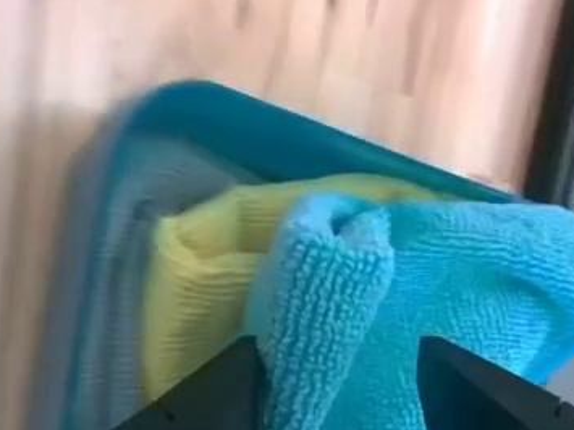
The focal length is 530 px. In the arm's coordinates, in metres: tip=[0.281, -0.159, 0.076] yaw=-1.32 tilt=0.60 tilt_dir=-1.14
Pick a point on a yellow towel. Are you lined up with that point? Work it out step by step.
Yellow towel: pixel (201, 254)
Going straight down, the gripper lands at: (173, 261)
Offset right in the image ~ -0.022 m (measured in the arm's xy plane; from this camera angle, the point appears right of the landing spot)
Offset up in the image ~ 0.020 m
Image right, in the arm's axes = (cos(yaw), sin(yaw)) = (cos(-1.32), sin(-1.32)) = (0.248, -0.969)
Image up, in the arm's axes = (-sin(yaw), cos(yaw)) = (0.969, 0.248)
Move = offset right * image right + offset up * image up = -0.022 * (0.248, -0.969) + 0.020 * (0.969, 0.248) = (0.014, 0.026) m
Goal = tip + move = (0.281, -0.159) + (0.014, 0.026) = (0.295, -0.133) m
Length of the move = sqrt(0.014**2 + 0.026**2) = 0.030 m
Lined up (within 0.02 m)? 0.030 >= 0.02, so no
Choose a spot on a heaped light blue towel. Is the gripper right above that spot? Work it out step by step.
Heaped light blue towel: pixel (419, 309)
Going straight down, the gripper lands at: (173, 261)
Offset right in the image ~ 0.020 m
Offset up in the image ~ 0.006 m (measured in the arm's xy plane; from this camera angle, the point appears below the landing spot)
Image right, in the arm's axes = (cos(yaw), sin(yaw)) = (cos(-1.32), sin(-1.32)) = (0.248, -0.969)
Image up, in the arm's axes = (-sin(yaw), cos(yaw)) = (0.969, 0.248)
Move = offset right * image right + offset up * image up = 0.020 * (0.248, -0.969) + 0.006 * (0.969, 0.248) = (0.011, -0.018) m
Goal = tip + move = (0.281, -0.159) + (0.011, -0.018) = (0.292, -0.177) m
Length of the move = sqrt(0.011**2 + (-0.018)**2) = 0.021 m
Lined up (within 0.02 m)? 0.021 >= 0.02, so no
